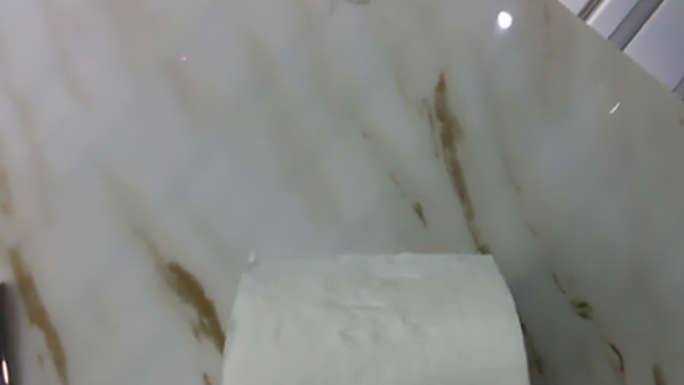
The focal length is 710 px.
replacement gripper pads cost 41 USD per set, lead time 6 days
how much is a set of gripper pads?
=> 41 USD
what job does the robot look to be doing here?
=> It may be approaching or handling the white paper roll, but a single frame doesn't make the task certain.
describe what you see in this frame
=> A white paper roll, cut off by the bottom edge, on a glossy pale marble-look surface with brown veins, with white and grey strips in the top right corner.
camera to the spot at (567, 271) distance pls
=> The depth is 13.2 in.
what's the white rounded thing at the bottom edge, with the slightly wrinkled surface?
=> It looks like a roll of soft paper, probably toilet paper or paper towel.
